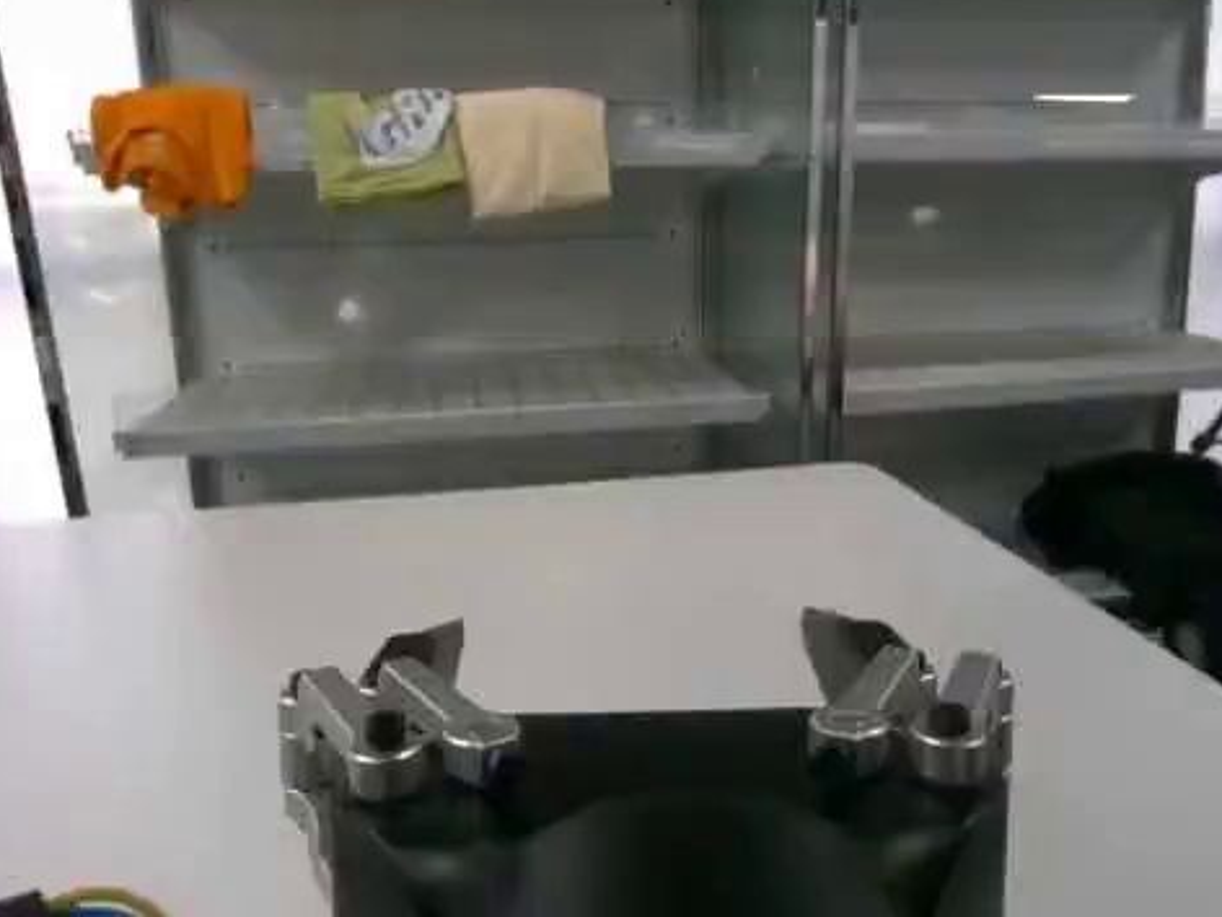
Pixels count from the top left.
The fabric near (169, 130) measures 7.3 in across.
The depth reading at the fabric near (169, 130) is 40.9 in.
